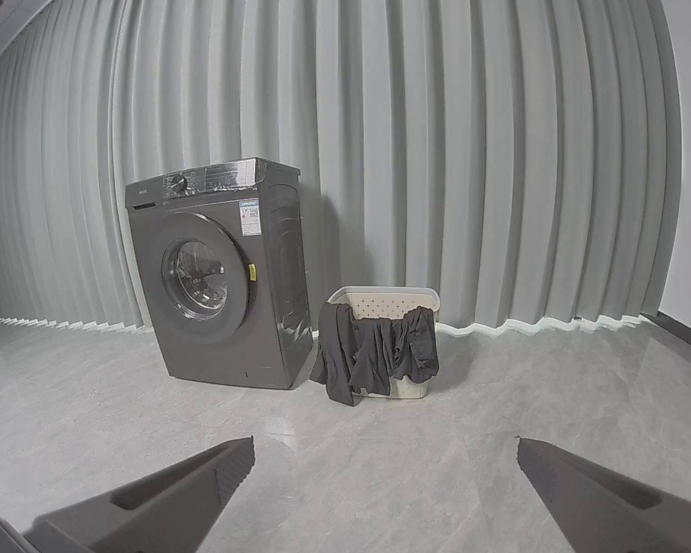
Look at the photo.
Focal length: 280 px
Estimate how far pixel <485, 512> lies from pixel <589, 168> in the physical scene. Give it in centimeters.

Approximately 159 centimeters.

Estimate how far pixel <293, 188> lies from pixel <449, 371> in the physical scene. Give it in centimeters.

Approximately 99 centimeters.

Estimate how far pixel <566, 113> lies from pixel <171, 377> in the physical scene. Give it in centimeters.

Approximately 233 centimeters.

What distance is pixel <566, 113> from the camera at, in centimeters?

That's 110 centimeters.

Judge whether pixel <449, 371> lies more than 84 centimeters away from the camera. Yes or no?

yes

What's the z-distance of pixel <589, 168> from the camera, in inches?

Its depth is about 43 inches.

